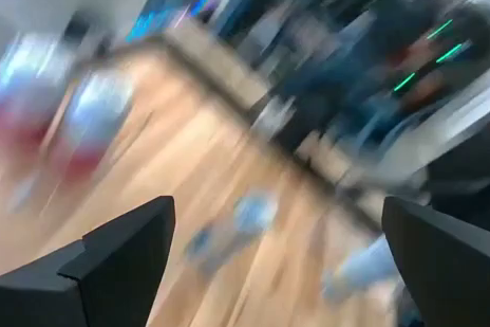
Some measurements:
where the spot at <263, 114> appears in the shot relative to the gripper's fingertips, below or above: Above.
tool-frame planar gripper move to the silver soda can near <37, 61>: 23 cm to the left, 2 cm up.
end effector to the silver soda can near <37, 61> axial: 26 cm.
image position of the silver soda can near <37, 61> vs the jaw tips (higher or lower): Higher.
